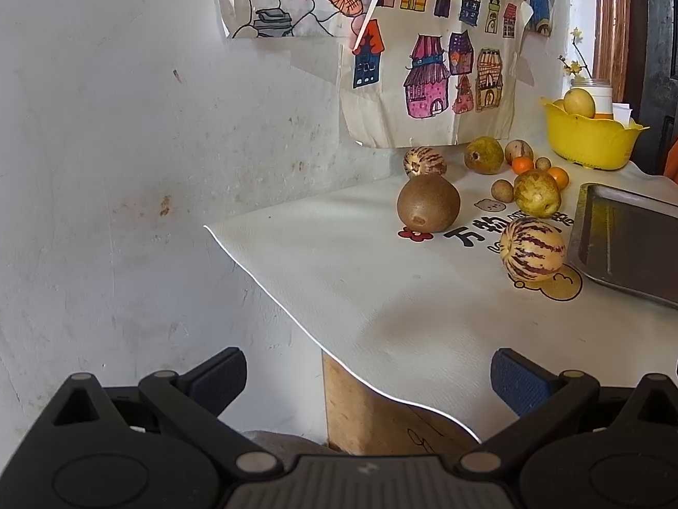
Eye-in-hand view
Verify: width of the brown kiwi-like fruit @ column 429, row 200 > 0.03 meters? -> yes
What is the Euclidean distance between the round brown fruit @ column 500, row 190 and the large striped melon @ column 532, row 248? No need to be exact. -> roughly 0.19 meters
